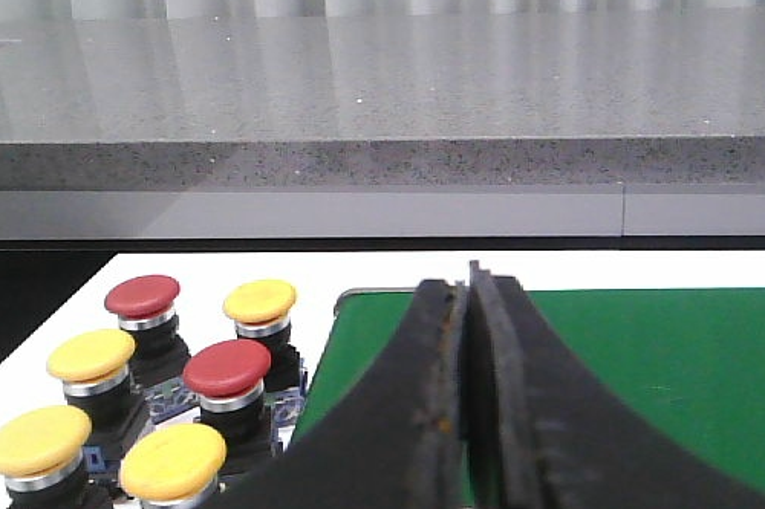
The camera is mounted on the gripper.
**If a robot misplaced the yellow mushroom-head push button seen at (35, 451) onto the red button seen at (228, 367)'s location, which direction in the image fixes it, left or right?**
left

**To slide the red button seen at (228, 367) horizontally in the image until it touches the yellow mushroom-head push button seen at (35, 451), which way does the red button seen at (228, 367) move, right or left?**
left

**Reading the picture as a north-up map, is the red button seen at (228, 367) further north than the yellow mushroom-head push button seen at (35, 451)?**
yes

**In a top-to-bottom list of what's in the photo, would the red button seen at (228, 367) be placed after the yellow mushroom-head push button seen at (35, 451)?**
no

